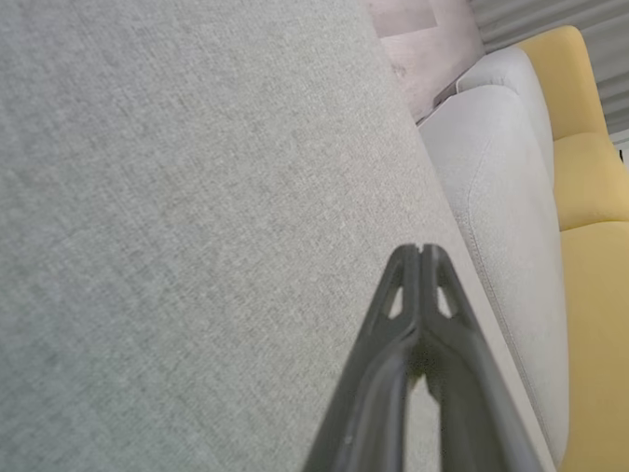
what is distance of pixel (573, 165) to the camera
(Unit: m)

Seen from the camera, pixel (573, 165) lies at a depth of 2.015 metres.

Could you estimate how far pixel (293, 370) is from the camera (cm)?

Looking through the camera, pixel (293, 370) is about 17.4 centimetres away.

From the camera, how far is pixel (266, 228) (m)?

The estimated depth of pixel (266, 228) from the camera is 0.181 metres.

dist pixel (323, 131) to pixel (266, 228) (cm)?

The Euclidean distance from pixel (323, 131) to pixel (266, 228) measures 7.3 centimetres.

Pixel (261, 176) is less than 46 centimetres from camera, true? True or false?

True

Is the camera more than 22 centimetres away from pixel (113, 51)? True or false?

False

